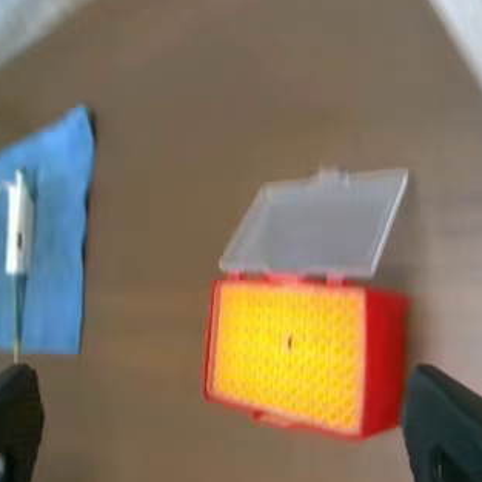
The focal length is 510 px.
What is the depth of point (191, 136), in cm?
50.4
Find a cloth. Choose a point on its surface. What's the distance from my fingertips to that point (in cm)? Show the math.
Where the fingertips would meet: pixel (222, 395), depth ≈ 9.7 cm
Cloth: pixel (54, 156), depth ≈ 69.0 cm
Ahead = object depth - fingertip depth = 69.0 - 9.7 = 59.3 cm
Right of the fingertips ≈ -22.7 cm
Down from the fingertips ≈ -11.6 cm
Distance = √(ahead² + right² + down²) = √(59.3² + (-22.7)² + (-11.6)²) = 64.5 cm
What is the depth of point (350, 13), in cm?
39.6
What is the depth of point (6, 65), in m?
0.884
